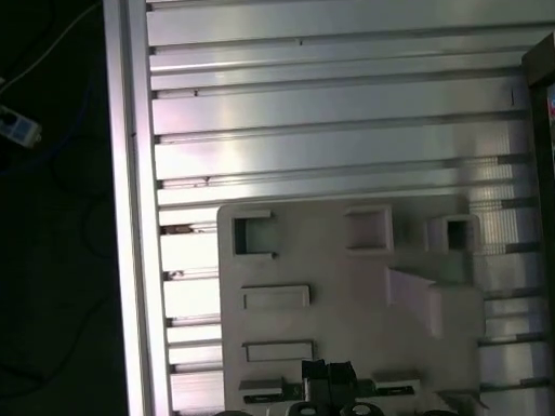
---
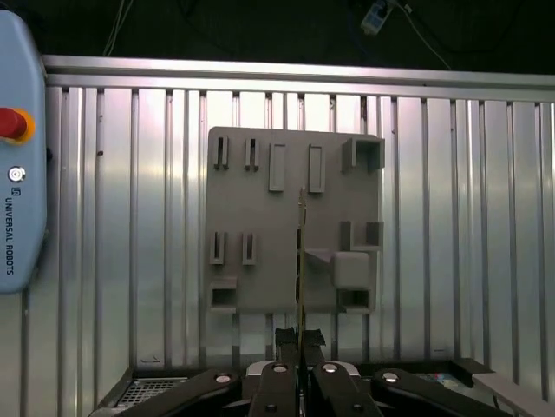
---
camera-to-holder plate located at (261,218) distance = 405 mm
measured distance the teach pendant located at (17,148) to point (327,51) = 1169 mm
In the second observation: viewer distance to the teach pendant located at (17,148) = 352 mm
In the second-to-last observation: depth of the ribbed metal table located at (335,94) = 374 mm
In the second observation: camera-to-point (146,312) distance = 398 mm
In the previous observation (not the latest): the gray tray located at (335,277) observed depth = 357 mm
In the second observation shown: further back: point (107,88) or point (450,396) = Point (107,88)
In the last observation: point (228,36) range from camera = 1257 mm
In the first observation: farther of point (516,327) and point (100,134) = Point (100,134)
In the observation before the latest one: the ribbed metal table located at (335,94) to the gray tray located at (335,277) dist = 159 mm
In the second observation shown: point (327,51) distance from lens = 1283 mm
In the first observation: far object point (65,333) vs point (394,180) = Point (65,333)
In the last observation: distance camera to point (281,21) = 1272 mm
